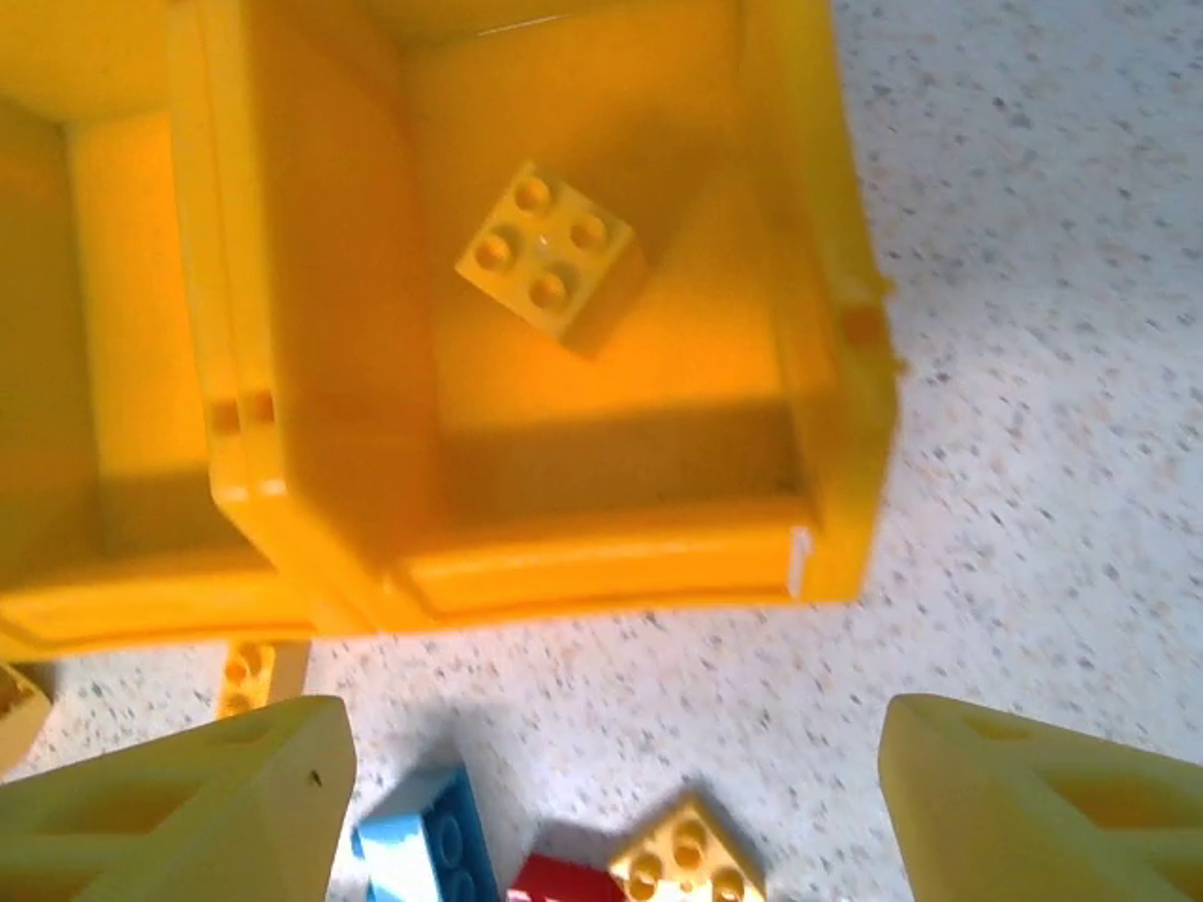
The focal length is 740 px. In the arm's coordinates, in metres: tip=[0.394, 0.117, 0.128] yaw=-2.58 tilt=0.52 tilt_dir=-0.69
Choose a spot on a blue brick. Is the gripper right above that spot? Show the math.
Blue brick: at (423, 846)
Where the gripper would land: (674, 613)
Error right in the image ≈ -0.067 m
Error up in the image ≈ -0.063 m
Image right, in the arm's axes = (cos(yaw), sin(yaw)) = (cos(-2.58), sin(-2.58)) = (-0.846, -0.533)
Image up, in the arm's axes = (-sin(yaw), cos(yaw)) = (0.533, -0.846)
Move = error right × image right + error up × image up = -0.067 × (-0.846, -0.533) + (-0.063) × (0.533, -0.846) = (0.023, 0.089) m
New position = tip + move = (0.394, 0.117) + (0.023, 0.089) = (0.417, 0.206) m
Length of the move = √(0.023² + 0.089²) = 0.092 m
Lined up (within 0.02 m)? 0.092 ≥ 0.02, so no
